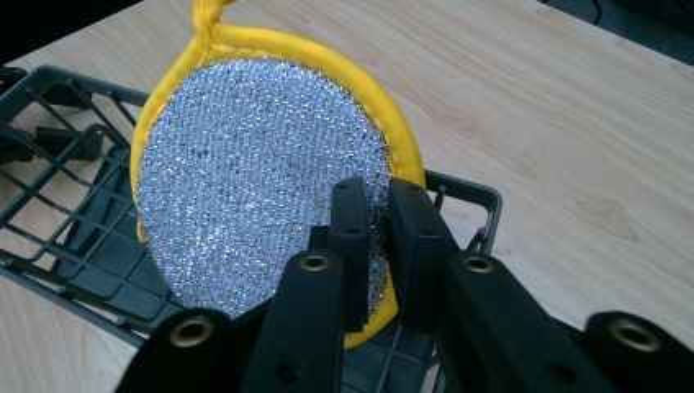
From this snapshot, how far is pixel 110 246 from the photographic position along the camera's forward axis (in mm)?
206

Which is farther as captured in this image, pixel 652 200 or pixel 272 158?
pixel 652 200

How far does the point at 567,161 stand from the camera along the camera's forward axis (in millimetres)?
248

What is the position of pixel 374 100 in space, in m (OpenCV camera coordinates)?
(0.009, -0.030, 0.112)

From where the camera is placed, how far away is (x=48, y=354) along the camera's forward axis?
0.678 feet

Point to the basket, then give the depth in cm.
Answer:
(74, 238), 20.5 cm

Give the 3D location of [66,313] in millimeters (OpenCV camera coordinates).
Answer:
(-173, 73, 218)

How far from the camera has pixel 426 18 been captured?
0.345m

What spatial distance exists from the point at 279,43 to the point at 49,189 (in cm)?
26.5

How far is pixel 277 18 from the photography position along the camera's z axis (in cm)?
36.4

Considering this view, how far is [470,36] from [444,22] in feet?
0.106

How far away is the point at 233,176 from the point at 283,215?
0.022 metres

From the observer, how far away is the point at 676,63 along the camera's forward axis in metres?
0.289

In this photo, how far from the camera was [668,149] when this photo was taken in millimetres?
247

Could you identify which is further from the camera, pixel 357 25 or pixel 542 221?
pixel 357 25

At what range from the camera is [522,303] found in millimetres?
61

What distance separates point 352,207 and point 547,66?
0.291 metres

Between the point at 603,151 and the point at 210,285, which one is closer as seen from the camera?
the point at 210,285
